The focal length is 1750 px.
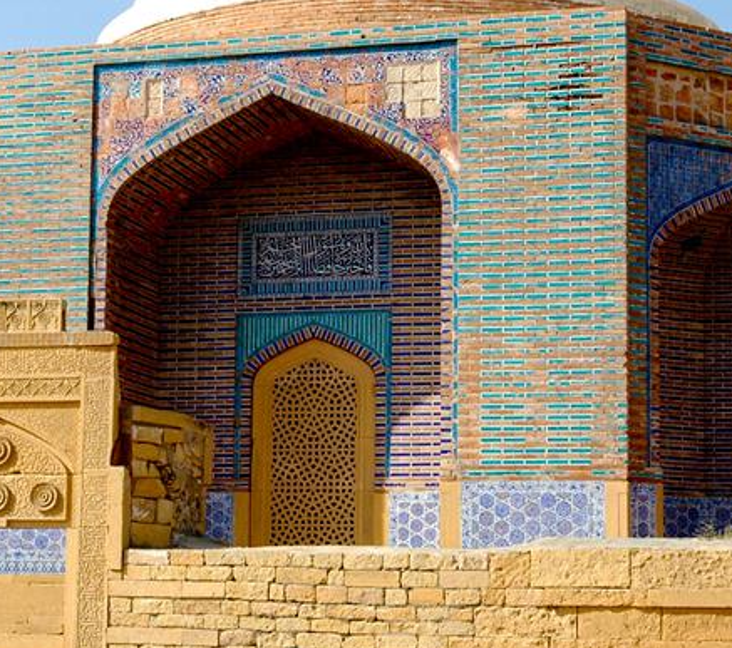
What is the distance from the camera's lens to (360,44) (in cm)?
1186

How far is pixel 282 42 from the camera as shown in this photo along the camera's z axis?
1195cm

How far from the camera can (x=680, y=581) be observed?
7.01 m

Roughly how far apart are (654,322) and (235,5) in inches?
158

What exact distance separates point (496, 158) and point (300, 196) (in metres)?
1.71

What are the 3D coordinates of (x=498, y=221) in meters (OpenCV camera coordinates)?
(0.86, -0.66, 11.39)

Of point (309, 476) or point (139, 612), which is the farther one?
point (309, 476)

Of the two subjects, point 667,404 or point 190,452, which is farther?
point 667,404

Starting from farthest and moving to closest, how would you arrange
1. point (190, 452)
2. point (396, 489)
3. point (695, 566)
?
point (396, 489) > point (190, 452) > point (695, 566)

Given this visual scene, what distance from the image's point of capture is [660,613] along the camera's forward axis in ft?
23.0

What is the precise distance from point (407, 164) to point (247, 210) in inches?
51.3

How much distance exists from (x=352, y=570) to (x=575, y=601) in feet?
3.09

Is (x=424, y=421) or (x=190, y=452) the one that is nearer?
(x=190, y=452)

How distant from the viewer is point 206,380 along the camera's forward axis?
41.2 feet

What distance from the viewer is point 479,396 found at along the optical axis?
1116 cm

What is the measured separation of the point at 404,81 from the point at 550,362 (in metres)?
2.18

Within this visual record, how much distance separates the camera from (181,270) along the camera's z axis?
12.7 m

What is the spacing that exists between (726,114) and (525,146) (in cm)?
150

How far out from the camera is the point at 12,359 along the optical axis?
8002 millimetres

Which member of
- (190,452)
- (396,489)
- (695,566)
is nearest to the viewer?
(695,566)

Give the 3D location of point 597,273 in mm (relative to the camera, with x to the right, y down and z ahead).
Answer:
(1469, -319, 11215)

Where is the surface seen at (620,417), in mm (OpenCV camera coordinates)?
(1587, 586, 10989)

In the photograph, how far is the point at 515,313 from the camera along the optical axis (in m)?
11.2
